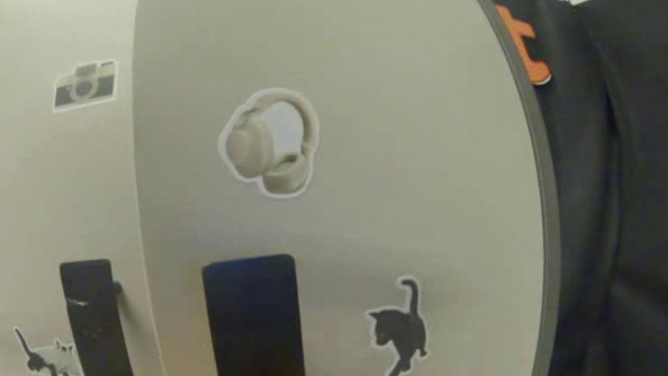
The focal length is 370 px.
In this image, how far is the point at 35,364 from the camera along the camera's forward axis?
0.136 metres

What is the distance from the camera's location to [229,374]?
105mm

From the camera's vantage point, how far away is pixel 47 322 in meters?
0.145

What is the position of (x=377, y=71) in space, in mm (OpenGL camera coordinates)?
(24, 69, -179)

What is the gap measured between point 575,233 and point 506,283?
65.1cm

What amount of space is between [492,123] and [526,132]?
3.0 cm

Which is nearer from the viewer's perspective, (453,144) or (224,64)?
(224,64)

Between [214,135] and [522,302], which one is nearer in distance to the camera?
[214,135]

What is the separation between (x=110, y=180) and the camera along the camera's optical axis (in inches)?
6.83

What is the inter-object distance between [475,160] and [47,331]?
0.892 ft

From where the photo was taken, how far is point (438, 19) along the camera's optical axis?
0.668 feet

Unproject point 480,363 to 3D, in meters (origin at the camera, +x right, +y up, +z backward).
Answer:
(0.094, -0.112, -0.181)

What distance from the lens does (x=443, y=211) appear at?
182 mm

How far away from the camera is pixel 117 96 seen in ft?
0.605

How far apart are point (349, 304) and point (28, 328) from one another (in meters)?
0.191

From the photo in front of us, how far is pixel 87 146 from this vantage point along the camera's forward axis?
17.4cm

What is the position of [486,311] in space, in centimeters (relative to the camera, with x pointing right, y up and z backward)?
(9.1, -7.5, -18.5)

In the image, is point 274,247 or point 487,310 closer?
point 274,247

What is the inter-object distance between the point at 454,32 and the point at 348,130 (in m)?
0.120

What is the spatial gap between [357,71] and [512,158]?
0.108m

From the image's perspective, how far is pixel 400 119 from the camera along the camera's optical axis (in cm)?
18.0
